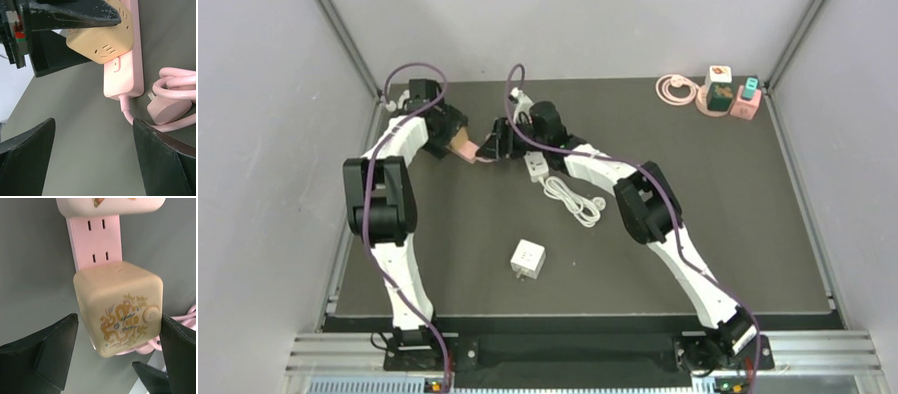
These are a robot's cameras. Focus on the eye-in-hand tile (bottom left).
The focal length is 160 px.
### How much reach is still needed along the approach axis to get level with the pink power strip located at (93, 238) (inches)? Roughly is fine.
About 2 inches.

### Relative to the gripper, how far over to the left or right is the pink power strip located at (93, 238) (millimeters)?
21 millimeters to the left.

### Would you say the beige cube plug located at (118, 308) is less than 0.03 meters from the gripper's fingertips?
No.

